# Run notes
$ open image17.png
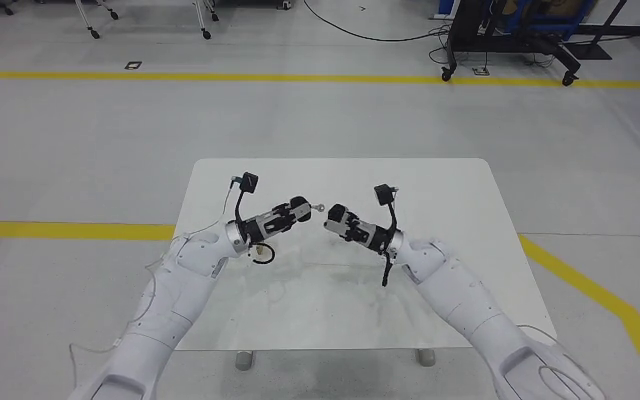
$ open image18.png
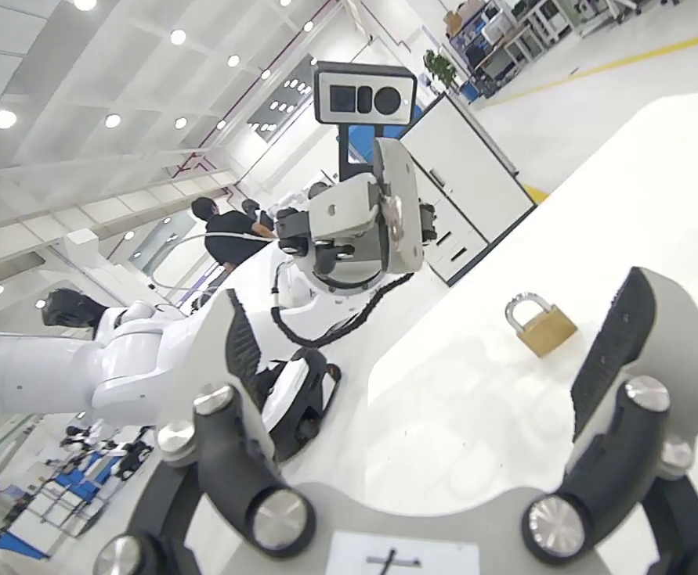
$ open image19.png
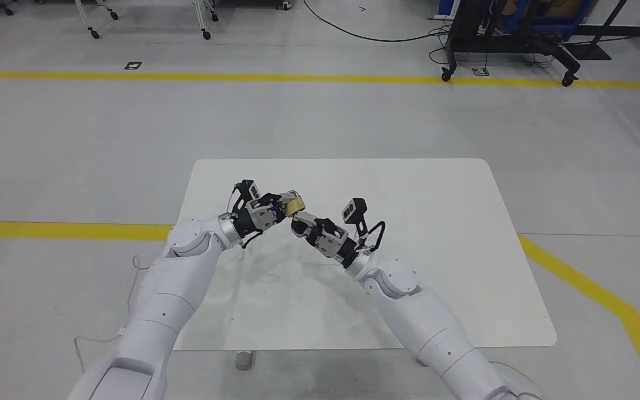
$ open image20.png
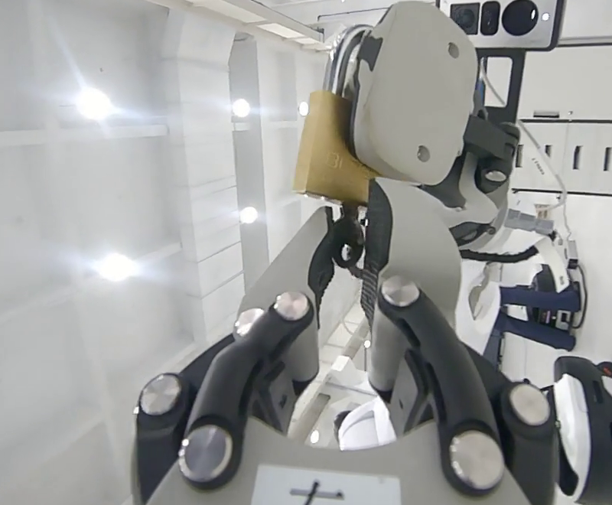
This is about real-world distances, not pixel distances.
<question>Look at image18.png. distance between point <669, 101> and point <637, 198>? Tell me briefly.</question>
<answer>Approximately 0.2 m.</answer>
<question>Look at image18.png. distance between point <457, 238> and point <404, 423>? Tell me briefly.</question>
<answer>approx 1.8 m</answer>
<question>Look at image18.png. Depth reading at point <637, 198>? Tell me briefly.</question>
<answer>The camera is 0.3 m from point <637, 198>.</answer>
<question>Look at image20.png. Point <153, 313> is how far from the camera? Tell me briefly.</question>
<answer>Approximately 5.7 m.</answer>
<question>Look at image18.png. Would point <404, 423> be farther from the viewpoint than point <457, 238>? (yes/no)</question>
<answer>no</answer>
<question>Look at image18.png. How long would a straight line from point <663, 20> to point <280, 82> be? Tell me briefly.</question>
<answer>I get 5.2 m.</answer>
